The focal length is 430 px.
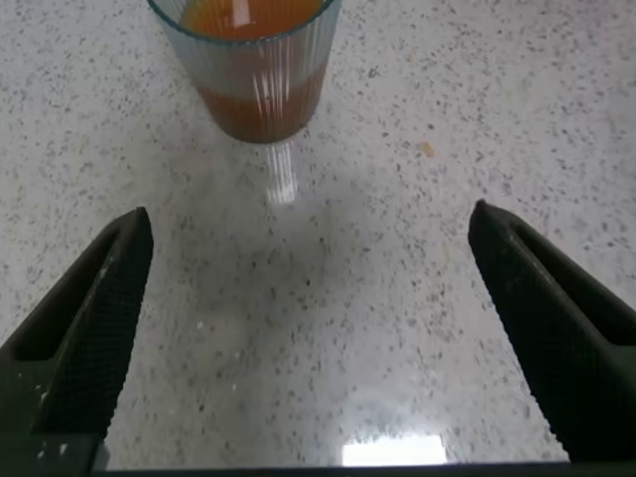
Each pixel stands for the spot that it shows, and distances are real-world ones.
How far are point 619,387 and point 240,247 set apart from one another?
0.197 m

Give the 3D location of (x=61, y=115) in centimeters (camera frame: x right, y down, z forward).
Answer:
(-16.4, -7.9, 25.8)

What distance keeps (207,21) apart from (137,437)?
0.220 meters

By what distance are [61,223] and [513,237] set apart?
244 mm

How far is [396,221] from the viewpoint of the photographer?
25.5 centimetres

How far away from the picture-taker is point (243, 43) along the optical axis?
0.154 m

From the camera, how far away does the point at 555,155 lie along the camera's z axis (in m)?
0.268

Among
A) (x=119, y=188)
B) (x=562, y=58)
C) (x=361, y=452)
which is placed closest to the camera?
(x=361, y=452)

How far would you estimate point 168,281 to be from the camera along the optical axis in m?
0.241

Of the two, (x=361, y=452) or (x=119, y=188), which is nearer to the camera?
(x=361, y=452)

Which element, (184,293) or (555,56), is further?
(555,56)

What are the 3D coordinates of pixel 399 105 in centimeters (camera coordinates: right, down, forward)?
(5.0, -8.2, 27.0)

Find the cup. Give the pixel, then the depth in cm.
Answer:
(256, 66), 17.0 cm

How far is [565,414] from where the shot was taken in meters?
0.089

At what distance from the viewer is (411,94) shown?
27.2 centimetres

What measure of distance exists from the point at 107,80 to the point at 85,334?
0.797ft

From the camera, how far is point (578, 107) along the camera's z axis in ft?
0.903

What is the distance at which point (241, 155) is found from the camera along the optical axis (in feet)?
0.848
